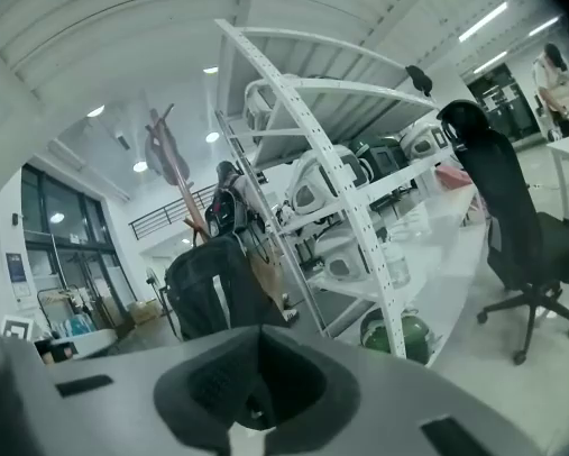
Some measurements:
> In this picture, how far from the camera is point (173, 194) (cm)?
538.9
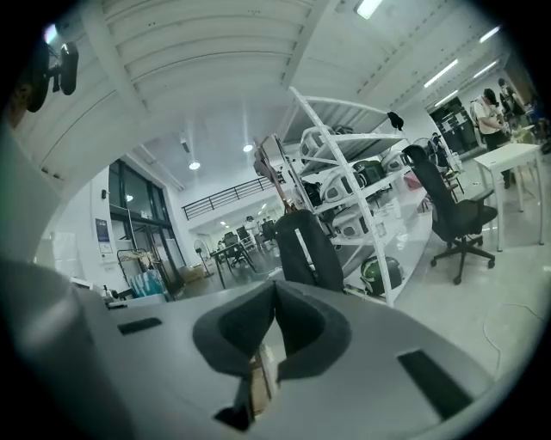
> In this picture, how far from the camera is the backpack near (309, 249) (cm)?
70.7
